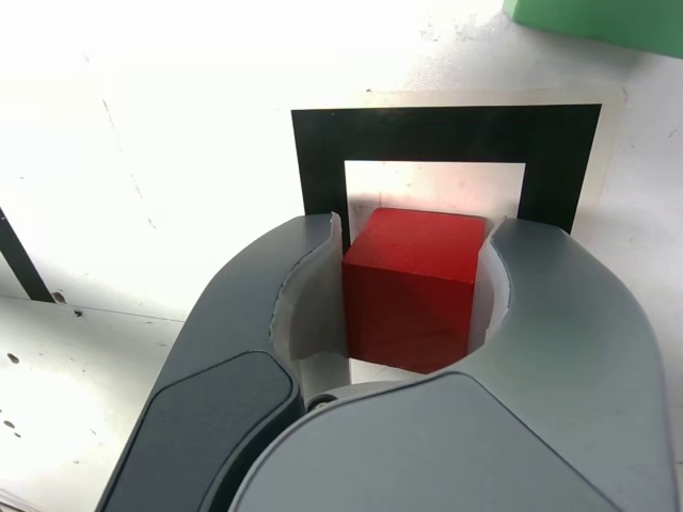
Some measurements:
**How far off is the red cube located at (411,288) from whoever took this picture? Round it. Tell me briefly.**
12 cm, roughly.

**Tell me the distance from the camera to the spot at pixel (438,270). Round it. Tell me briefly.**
About 12 cm.

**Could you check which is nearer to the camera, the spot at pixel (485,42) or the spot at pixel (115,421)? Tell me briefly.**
The spot at pixel (485,42), it seems.

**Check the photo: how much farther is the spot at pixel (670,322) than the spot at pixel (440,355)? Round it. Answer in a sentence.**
Depth difference is 3 cm.

